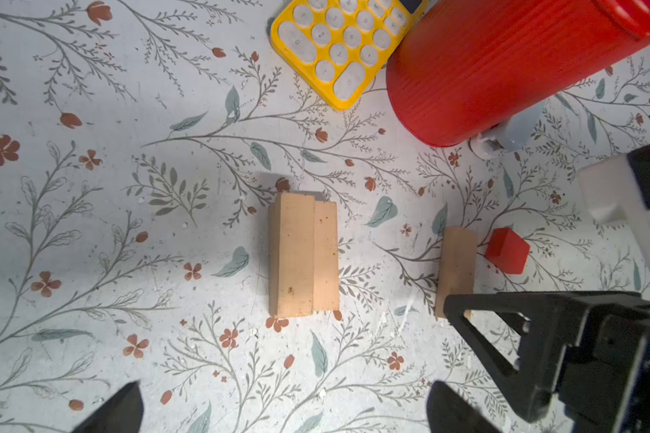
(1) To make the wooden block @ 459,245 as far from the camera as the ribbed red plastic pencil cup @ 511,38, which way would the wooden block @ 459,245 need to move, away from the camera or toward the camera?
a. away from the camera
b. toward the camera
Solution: b
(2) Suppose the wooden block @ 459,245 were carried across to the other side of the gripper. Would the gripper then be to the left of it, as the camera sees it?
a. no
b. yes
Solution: a
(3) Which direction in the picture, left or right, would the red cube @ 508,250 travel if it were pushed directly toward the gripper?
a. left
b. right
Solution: a
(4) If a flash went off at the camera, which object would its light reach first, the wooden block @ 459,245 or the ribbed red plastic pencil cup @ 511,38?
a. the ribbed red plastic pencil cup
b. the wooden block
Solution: a
